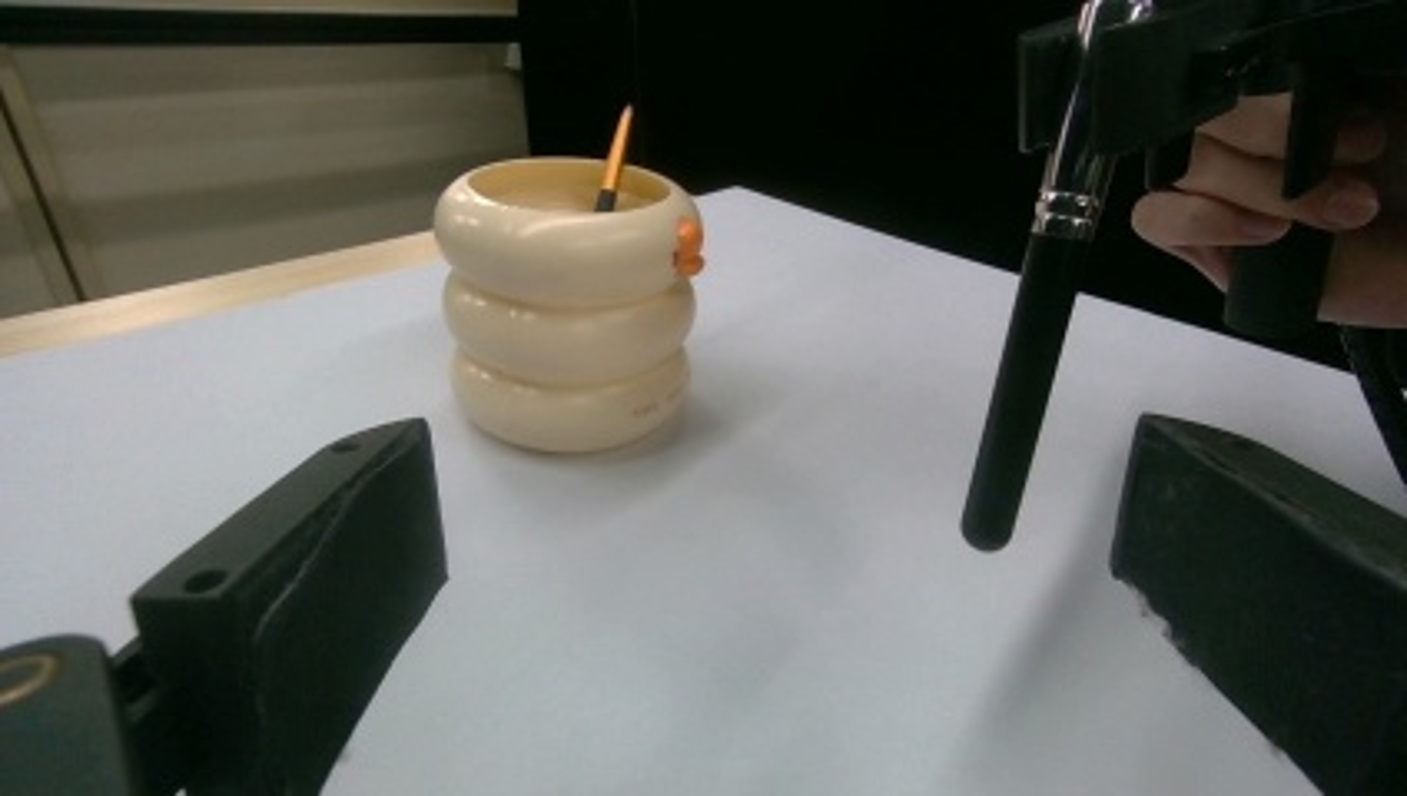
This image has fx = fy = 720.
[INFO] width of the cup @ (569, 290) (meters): 0.098
